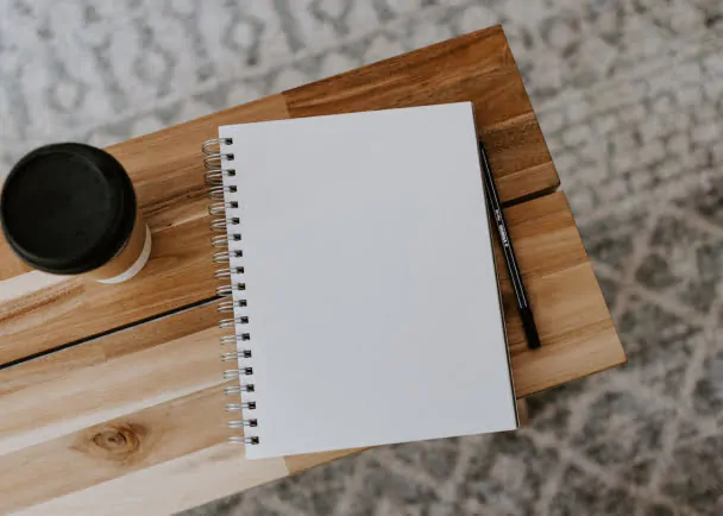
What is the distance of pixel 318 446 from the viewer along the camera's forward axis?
2.00ft

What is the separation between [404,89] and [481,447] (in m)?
0.55

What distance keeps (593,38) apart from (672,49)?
12cm

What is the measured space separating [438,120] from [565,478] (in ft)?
1.98

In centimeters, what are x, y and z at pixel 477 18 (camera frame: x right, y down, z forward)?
(18, -38, 110)

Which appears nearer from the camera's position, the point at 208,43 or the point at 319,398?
the point at 319,398

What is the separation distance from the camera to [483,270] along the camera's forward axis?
0.63 m

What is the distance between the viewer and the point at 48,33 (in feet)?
3.59

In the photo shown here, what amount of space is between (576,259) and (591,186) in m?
0.44

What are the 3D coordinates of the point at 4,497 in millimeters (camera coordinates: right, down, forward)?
(-332, 222, 643)

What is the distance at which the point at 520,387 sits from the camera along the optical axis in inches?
25.5

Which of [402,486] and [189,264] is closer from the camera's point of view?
[189,264]

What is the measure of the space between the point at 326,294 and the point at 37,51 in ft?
2.48

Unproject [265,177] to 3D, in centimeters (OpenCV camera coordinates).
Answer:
(-9, -7, 64)

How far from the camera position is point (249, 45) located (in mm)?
1094

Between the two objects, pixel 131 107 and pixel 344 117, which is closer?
pixel 344 117

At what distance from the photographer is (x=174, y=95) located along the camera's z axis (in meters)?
1.08

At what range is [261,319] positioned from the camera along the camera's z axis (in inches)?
24.6

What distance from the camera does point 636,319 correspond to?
1024 mm

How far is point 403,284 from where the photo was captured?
0.63 metres

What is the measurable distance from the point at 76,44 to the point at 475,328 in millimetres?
824
